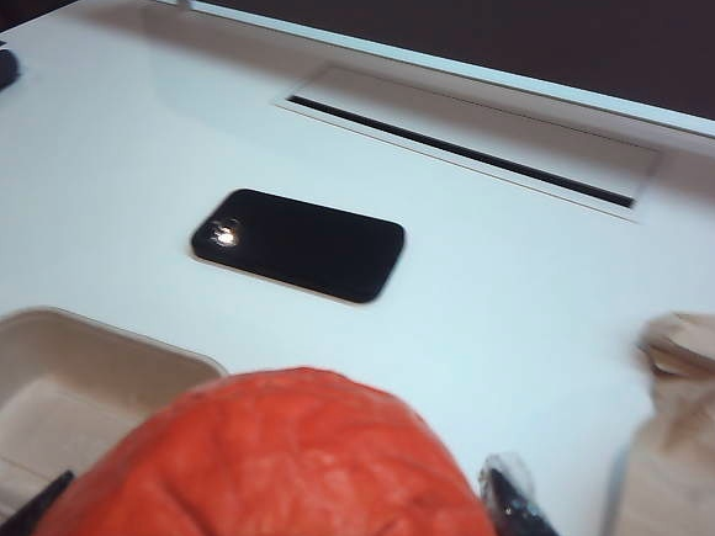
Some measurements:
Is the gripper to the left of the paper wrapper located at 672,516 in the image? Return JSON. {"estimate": true}
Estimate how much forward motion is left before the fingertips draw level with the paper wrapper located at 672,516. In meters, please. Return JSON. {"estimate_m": 0.096}
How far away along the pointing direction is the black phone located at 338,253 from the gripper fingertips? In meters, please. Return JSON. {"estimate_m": 0.309}
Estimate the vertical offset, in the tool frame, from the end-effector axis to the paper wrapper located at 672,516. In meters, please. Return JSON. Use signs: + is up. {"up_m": -0.147}
